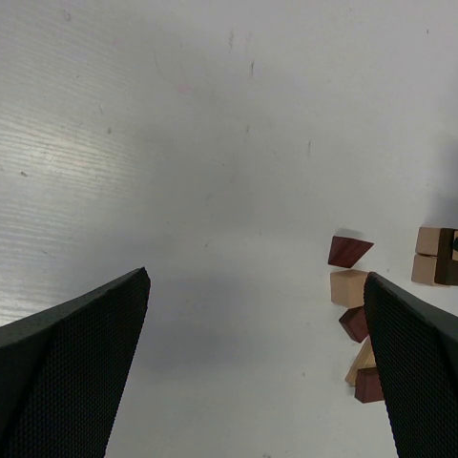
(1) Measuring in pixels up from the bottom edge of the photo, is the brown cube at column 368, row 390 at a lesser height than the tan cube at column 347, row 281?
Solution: yes
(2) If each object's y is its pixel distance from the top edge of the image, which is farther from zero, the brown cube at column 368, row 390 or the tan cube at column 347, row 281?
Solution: the brown cube
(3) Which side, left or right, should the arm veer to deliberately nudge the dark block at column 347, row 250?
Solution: right
